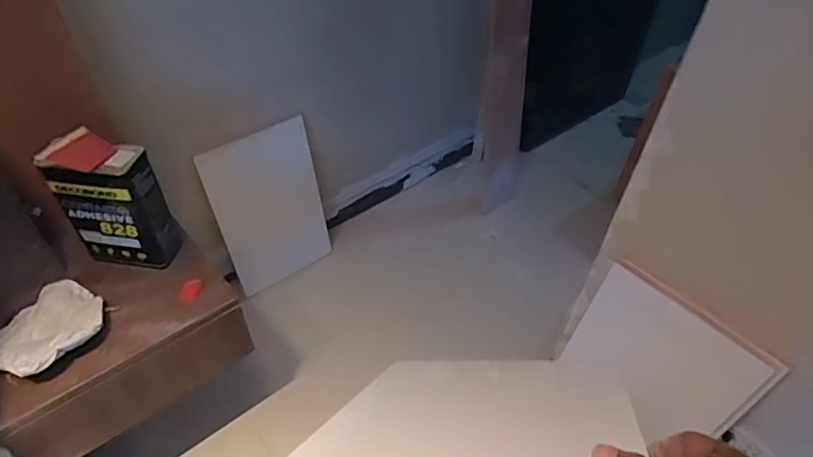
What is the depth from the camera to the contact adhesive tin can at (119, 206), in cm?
98.3
